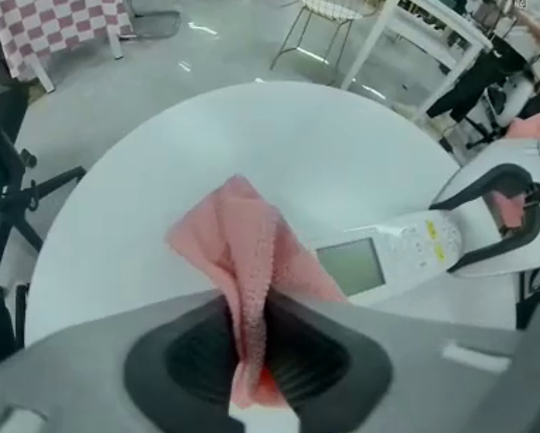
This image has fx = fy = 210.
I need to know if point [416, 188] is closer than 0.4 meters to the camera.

yep

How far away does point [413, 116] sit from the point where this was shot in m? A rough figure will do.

1.18 meters

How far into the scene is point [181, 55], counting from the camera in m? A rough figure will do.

1.08 meters

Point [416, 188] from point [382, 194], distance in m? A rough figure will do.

0.06 meters

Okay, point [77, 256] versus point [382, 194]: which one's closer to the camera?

point [77, 256]

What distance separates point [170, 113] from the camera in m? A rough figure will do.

0.17 meters

